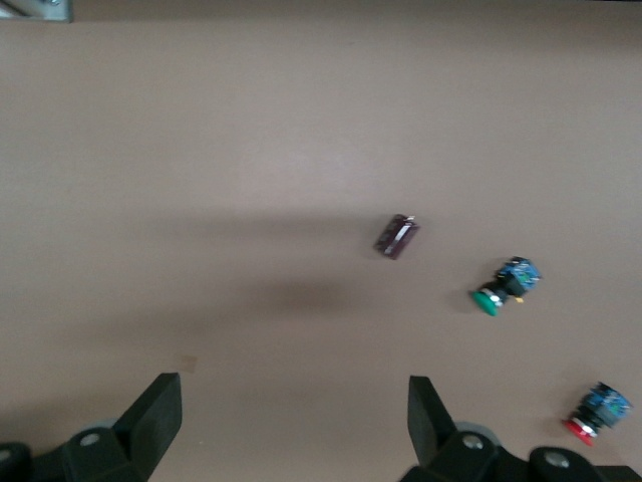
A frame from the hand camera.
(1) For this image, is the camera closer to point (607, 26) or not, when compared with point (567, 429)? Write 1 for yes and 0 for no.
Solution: 1
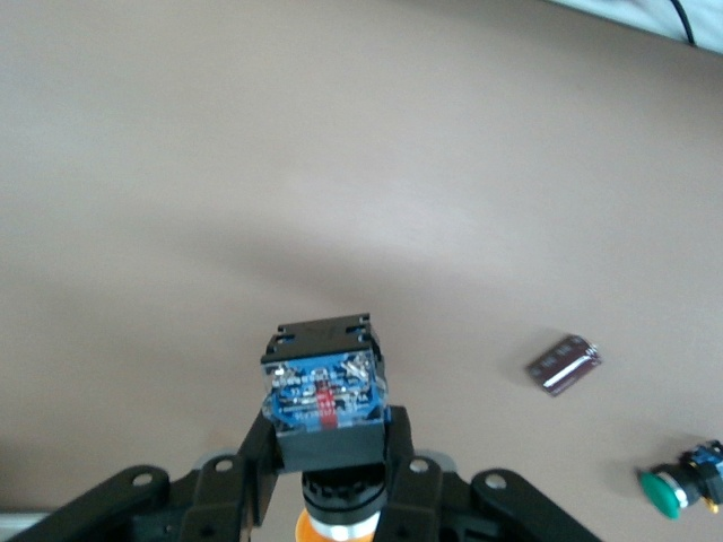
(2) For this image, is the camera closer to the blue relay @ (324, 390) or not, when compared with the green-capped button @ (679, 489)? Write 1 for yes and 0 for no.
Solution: 1
